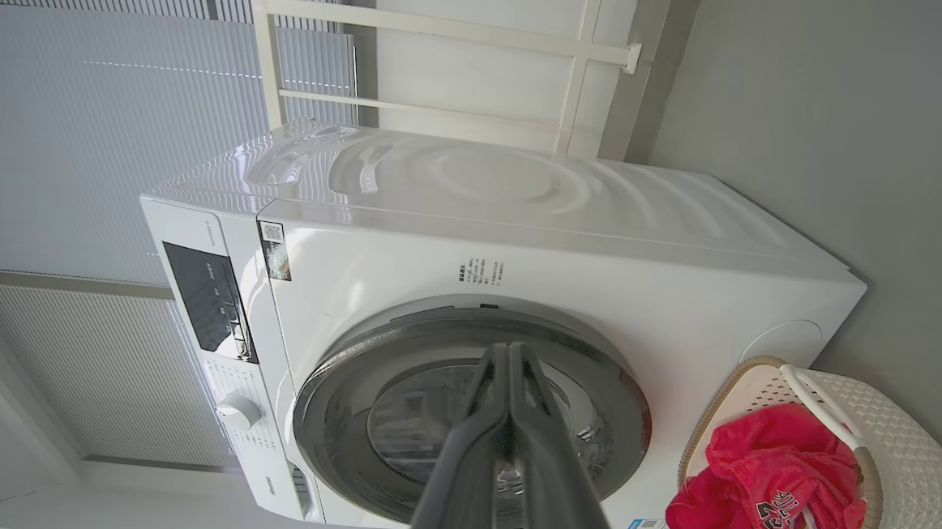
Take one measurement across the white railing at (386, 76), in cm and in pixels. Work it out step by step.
Actual span ≈ 86.3 cm
Edge pixels: (263, 76), (583, 76)
Span in the image = 583 - 263 = 320 px
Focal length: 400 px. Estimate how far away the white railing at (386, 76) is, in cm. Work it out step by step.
Depth = focal length * actual span / span in the image = 400 * 86.3 / 320 = 107.9 cm
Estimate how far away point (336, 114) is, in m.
1.173
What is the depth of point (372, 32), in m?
1.072
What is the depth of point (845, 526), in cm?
35.5
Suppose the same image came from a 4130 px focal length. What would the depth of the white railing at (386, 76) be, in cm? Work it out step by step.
Depth = focal length * actual span / span in the image = 4130 * 86.3 / 320 = 1113.8 cm
